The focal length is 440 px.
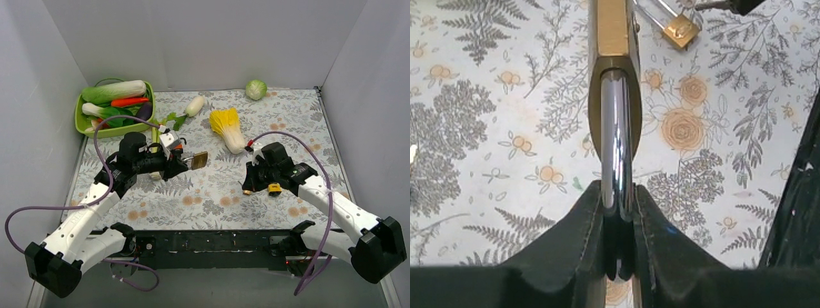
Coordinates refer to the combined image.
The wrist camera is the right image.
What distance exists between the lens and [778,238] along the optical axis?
385 millimetres

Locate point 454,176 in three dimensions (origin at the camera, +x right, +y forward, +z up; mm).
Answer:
(-130, 357, -18)

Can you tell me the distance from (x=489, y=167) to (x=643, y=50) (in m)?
0.18

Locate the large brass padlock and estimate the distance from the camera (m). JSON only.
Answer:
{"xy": [611, 3], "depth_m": 0.124}

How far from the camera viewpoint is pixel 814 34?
0.45 meters

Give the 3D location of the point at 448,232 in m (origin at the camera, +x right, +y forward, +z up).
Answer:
(-0.130, 0.345, -0.061)

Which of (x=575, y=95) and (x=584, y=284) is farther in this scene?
(x=575, y=95)

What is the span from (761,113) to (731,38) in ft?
0.27

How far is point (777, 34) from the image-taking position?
1.449ft

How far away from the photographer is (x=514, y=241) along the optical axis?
350 millimetres

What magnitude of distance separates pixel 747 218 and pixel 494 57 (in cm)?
26.7

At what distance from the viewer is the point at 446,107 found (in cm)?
37.1

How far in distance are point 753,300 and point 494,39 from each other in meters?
0.40

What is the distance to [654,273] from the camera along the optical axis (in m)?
0.07

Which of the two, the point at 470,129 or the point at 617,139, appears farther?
the point at 470,129

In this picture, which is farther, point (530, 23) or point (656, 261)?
point (530, 23)

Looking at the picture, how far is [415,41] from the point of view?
0.38 metres

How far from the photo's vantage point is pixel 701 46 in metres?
0.42
